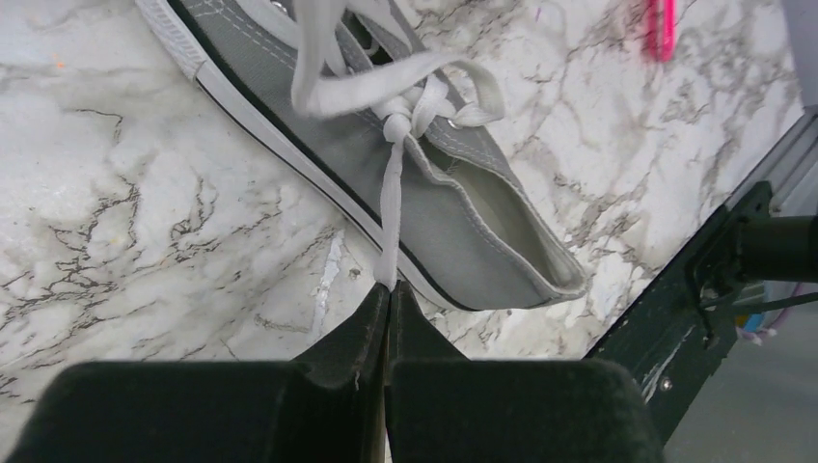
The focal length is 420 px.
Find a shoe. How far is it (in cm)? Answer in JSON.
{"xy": [350, 105], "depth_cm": 12.9}
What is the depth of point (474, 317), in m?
0.250
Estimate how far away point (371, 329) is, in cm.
9.6
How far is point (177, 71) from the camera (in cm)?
17.0
